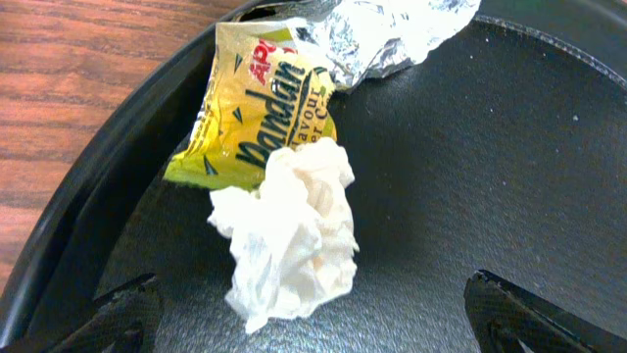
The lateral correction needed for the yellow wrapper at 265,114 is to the left.
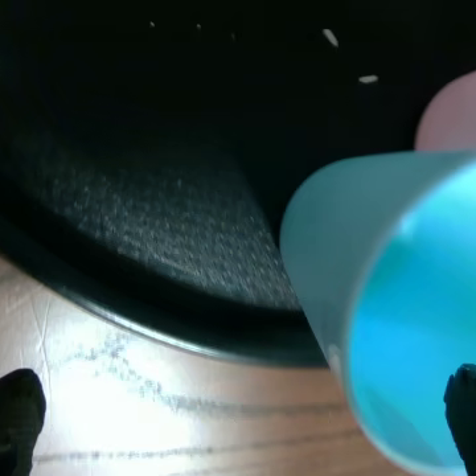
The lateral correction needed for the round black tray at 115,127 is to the left.
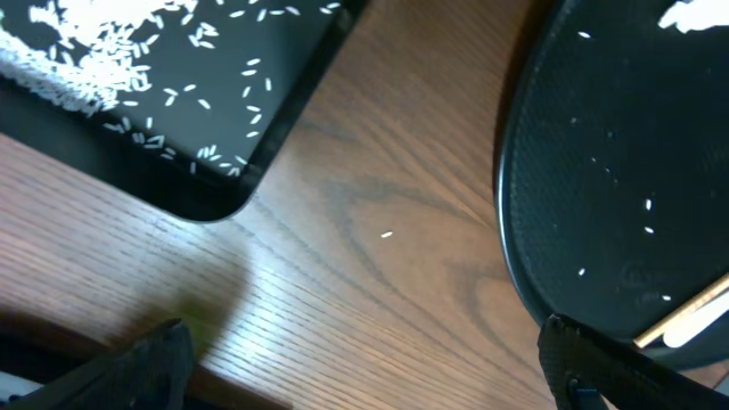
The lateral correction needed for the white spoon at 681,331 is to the right.
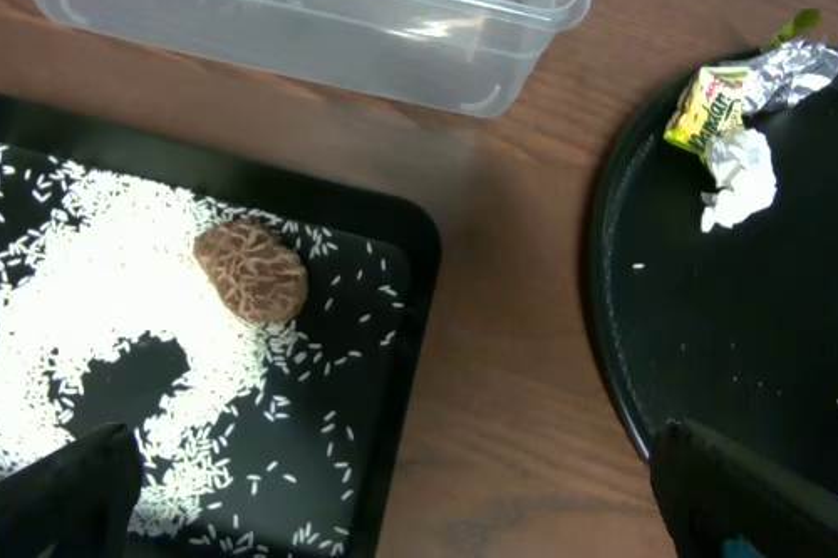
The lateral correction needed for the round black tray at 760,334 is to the right.
